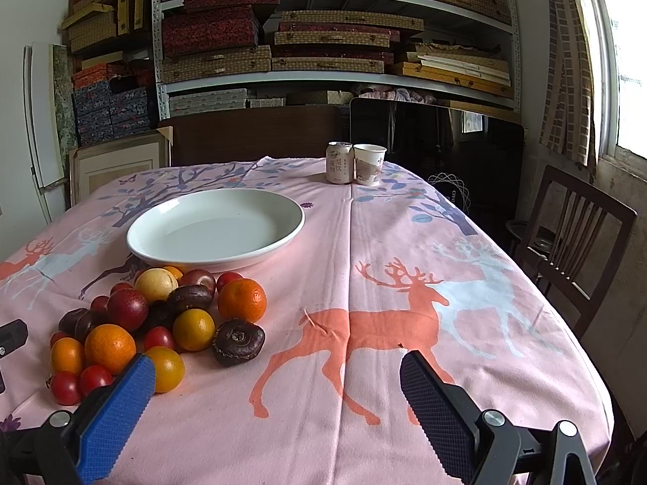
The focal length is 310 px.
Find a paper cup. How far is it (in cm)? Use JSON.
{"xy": [369, 156], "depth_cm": 60.1}
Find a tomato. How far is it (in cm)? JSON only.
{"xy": [94, 377], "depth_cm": 19.3}
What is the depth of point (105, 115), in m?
1.361
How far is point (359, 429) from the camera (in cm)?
17.7
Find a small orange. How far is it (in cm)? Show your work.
Pixel: (243, 299)
Opposite edges: (219, 297), (266, 302)
Size in the image = √((266 − 219)² + (302 − 297)²) = 47 px
Physical size ≈ 4.4 cm
Depth = focal length × physical size / size in the image = 310 × 4.4 / 47 = 29.0 cm
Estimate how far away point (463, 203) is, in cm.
130.3
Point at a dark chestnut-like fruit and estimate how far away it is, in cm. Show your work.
Pixel: (237, 343)
Opposite edges: (228, 366), (246, 321)
Size in the image = √((246 − 228)² + (366 − 321)²) = 48 px
Physical size ≈ 4.1 cm
Depth = focal length × physical size / size in the image = 310 × 4.1 / 48 = 26.5 cm
